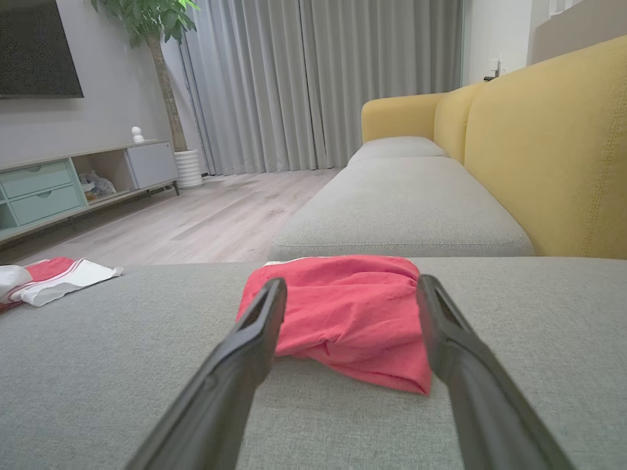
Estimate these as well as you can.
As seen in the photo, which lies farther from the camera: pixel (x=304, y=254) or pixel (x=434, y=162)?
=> pixel (x=434, y=162)
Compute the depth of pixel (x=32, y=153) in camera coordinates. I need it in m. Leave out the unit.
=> 2.30
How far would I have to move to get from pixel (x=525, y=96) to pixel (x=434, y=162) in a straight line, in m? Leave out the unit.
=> 0.57
